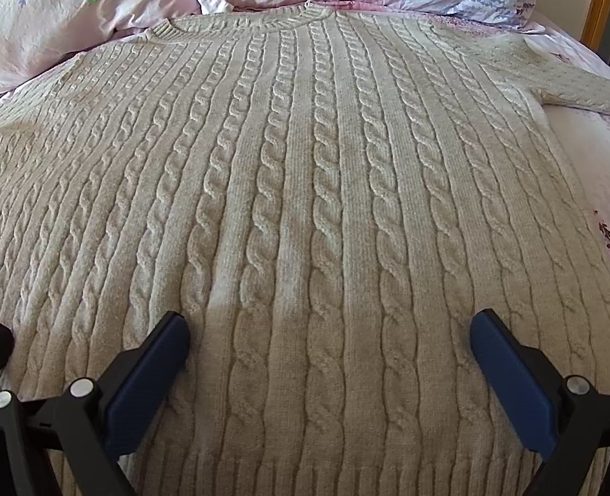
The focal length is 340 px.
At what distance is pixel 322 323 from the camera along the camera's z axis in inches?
4.46

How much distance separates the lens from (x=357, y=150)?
6.44 inches

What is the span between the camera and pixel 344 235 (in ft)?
0.443

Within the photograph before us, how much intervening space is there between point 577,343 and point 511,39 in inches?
15.60

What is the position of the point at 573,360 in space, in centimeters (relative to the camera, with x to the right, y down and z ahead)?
(9.8, 4.5, 9.1)

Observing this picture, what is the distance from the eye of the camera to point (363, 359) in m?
0.104

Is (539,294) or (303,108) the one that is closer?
(539,294)

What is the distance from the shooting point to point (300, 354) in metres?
0.107

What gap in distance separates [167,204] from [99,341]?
0.070 m

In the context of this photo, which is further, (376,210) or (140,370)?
(376,210)

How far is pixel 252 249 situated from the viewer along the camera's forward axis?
132 mm

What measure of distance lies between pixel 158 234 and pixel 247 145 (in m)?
0.066

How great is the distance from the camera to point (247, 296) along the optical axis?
12.1 centimetres

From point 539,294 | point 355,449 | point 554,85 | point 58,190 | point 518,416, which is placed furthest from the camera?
point 554,85

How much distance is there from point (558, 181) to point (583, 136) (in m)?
0.095

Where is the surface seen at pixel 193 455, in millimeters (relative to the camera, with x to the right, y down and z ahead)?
(-37, 67, 89)

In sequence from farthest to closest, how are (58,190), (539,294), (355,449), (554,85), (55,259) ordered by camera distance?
(554,85) > (58,190) > (55,259) > (539,294) > (355,449)

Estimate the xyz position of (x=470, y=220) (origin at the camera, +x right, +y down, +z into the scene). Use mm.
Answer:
(72, -11, 134)

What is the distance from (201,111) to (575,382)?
0.748ft

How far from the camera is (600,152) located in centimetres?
17.3

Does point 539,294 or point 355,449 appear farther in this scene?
point 539,294

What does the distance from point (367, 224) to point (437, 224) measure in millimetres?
30

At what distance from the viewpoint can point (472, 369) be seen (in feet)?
0.321
